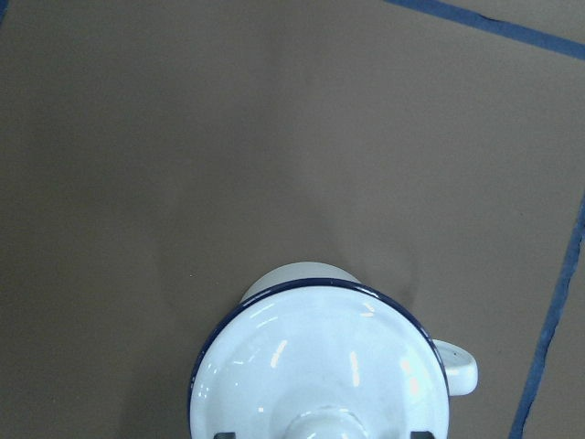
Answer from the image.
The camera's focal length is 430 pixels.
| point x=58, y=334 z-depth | 27.2 cm. |
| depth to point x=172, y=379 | 27.5 cm. |
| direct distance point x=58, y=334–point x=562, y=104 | 35.5 cm. |
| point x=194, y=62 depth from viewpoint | 26.6 cm. |
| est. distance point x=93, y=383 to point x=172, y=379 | 5.1 cm. |
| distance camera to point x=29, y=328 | 27.1 cm. |
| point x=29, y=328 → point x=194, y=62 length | 19.9 cm. |
